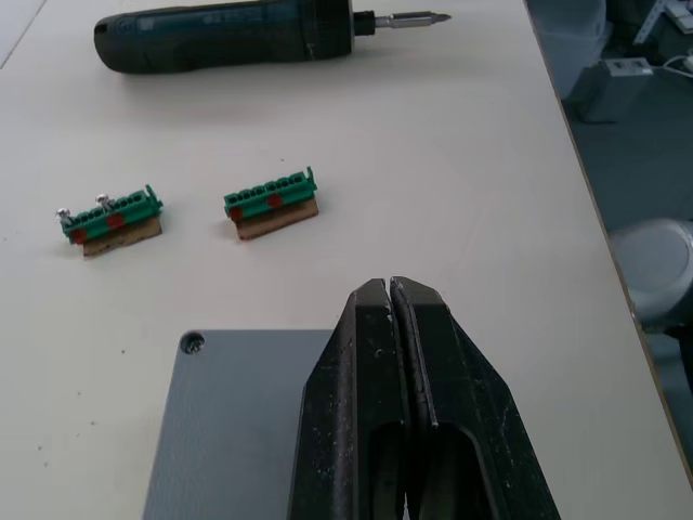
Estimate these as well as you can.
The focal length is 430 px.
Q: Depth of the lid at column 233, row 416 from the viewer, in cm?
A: ~12.3 cm.
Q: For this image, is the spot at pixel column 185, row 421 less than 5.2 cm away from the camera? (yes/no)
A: No.
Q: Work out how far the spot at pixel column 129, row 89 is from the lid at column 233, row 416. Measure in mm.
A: ~274 mm.
